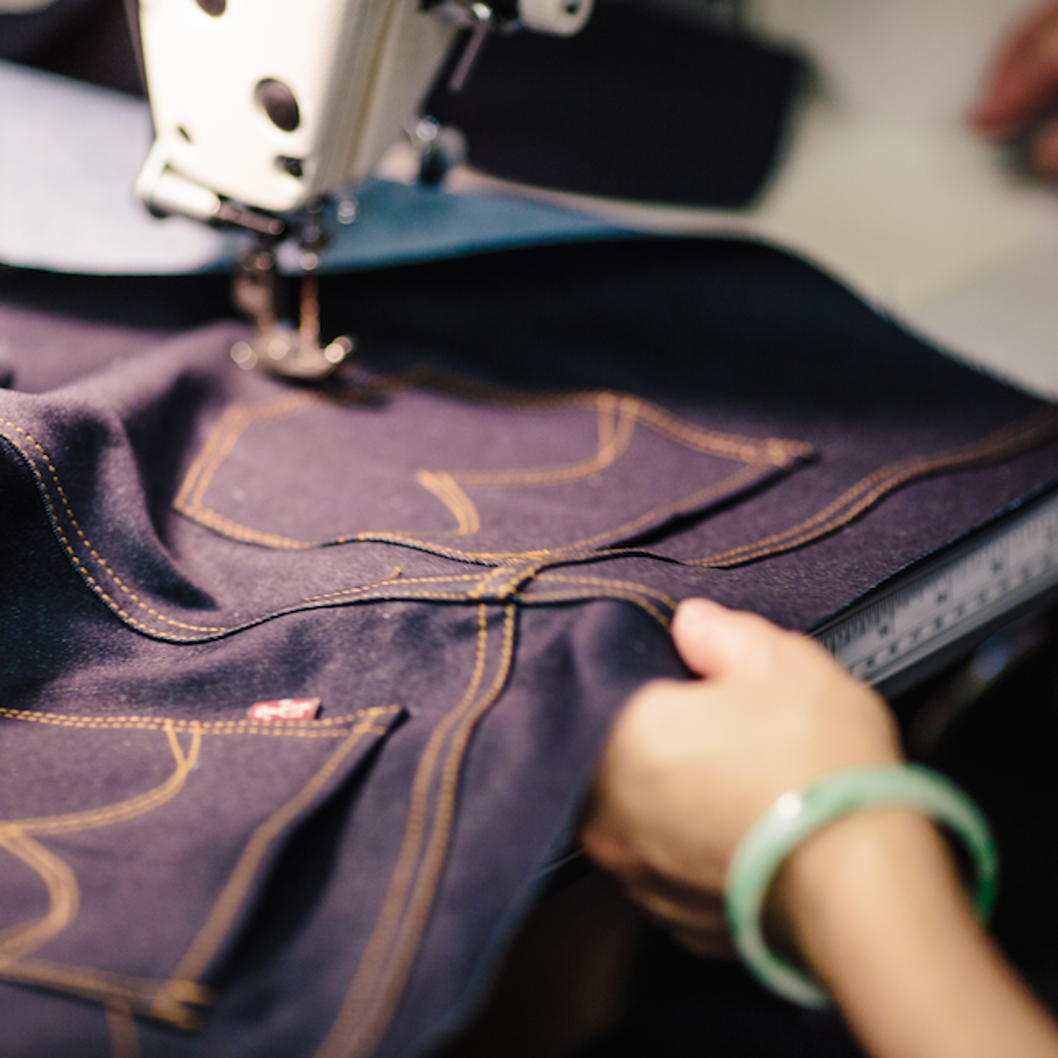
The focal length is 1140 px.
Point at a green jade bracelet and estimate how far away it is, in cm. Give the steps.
Pixel: (822, 814)
Endpoints: (726, 919), (960, 791)
Size in pixels = sqrt((960 - 726)^2 + (919 - 791)^2) = 267 px
Physical size: about 6.6 cm
Depth = focal length * physical size / size in pixels = 1140 * 6.6 / 267 = 28.2 cm
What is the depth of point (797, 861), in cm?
28.6
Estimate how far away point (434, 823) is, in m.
0.299
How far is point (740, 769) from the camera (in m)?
0.292
